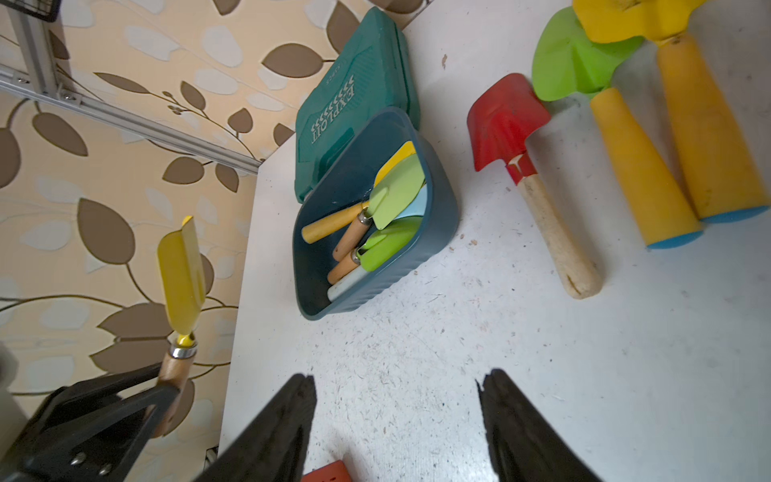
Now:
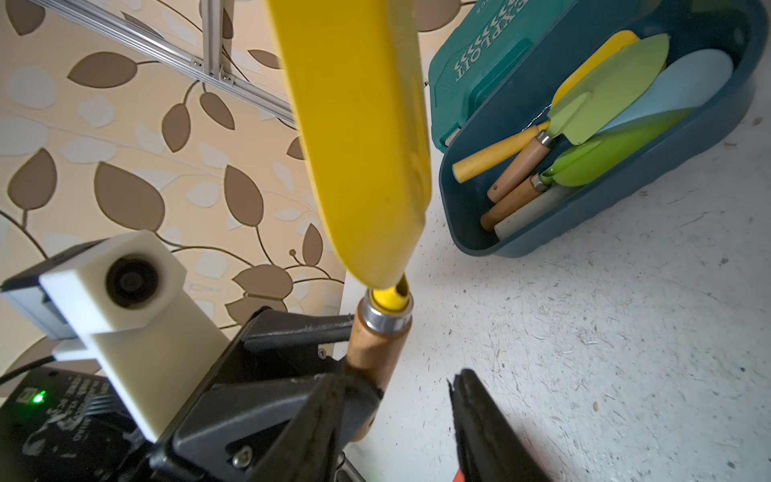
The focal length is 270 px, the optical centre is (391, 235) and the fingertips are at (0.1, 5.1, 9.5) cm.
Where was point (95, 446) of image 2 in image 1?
out of view
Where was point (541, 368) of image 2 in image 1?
[360, 401]
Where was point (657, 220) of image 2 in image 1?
[419, 294]
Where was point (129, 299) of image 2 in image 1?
out of view
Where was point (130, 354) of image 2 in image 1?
out of view
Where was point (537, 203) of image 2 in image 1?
[354, 274]
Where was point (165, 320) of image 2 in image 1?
out of view
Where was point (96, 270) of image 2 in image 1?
out of view
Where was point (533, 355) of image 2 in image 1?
[357, 391]
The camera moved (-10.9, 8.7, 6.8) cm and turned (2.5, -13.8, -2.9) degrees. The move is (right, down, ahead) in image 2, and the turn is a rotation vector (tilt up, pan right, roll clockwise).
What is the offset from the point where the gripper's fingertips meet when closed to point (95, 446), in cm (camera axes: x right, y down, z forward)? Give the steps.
In image 1: out of view, so can't triangulate
Depth: about 14.7 cm
Right of the camera: about -16.1 cm
Down from the camera: about 10.7 cm
From the fingertips = (right, down, depth) - fingertips = (-16.1, 10.7, 14.7) - (0.1, 5.1, 9.5) = (-16.2, 5.6, 5.2) cm
Would closing now pinch that exact spot? no
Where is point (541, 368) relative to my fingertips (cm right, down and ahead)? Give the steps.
In image 1: (360, 401)
Lens distortion: small
Corrected for the turn = (360, 401) rotated by (-2.5, 13.8, 2.9) degrees = (416, 417)
Parallax in x = 416 - 541 = -125 px
Pixels from centre = 416 - 391 = 25 px
Depth = (focal length * move right - pixels from centre * move ahead) / parallax = (270 * (-10.9) - 25 * 6.8) / (-125) = (-2943 - 170) / (-125) = -3113 / (-125) = 24.9 cm
Right of the camera: about 13.8 cm
Down from the camera: about 11.5 cm
From the fingertips = (right, down, depth) - fingertips = (13.8, 11.5, 24.9) - (0.1, 5.1, 9.5) = (13.7, 6.4, 15.4) cm
Would closing now pinch that exact spot? no
